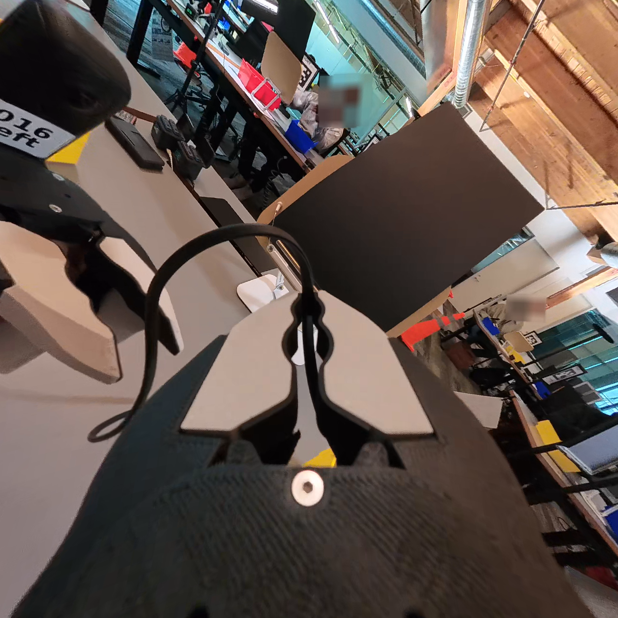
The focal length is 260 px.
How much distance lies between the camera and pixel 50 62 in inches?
4.69

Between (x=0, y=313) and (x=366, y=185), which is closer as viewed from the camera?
(x=0, y=313)

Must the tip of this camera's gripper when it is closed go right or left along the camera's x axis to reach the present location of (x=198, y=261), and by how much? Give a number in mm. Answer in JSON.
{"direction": "left", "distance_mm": 228}

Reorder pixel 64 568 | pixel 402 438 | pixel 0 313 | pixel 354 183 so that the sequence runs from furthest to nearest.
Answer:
pixel 354 183, pixel 0 313, pixel 402 438, pixel 64 568

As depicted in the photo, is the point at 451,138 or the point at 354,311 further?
the point at 451,138

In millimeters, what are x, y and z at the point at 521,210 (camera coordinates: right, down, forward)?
(399, -185, 486)

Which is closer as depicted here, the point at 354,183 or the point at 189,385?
the point at 189,385

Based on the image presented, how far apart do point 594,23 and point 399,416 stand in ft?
15.973

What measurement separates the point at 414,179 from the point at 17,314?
0.544 m

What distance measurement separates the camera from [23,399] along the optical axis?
0.259 meters

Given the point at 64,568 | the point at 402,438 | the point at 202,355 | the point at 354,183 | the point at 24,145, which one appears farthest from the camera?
the point at 354,183

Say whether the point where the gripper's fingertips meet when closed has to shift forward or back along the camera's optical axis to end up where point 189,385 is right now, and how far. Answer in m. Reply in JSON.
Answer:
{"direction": "back", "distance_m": 0.069}

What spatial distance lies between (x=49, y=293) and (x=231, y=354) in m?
0.098

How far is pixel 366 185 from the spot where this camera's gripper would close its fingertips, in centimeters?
40.7

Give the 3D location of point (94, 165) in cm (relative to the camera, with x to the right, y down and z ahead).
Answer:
(-40.7, -27.3, 49.3)

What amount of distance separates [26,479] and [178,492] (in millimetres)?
316

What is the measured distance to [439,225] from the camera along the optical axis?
1.528ft

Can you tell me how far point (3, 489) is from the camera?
0.221 m

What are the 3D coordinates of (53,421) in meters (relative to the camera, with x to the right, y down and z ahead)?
(-0.261, 0.115, 0.265)

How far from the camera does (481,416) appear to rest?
2.297 m

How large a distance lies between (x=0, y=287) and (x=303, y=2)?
2.093 m

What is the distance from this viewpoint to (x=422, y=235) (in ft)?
1.518

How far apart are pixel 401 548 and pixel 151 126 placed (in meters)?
0.962

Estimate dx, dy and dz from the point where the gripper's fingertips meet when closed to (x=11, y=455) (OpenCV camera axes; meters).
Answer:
(-0.269, 0.140, 0.089)

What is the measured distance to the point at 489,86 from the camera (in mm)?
4796

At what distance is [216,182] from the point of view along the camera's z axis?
2.537 ft

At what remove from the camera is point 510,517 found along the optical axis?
0.166ft
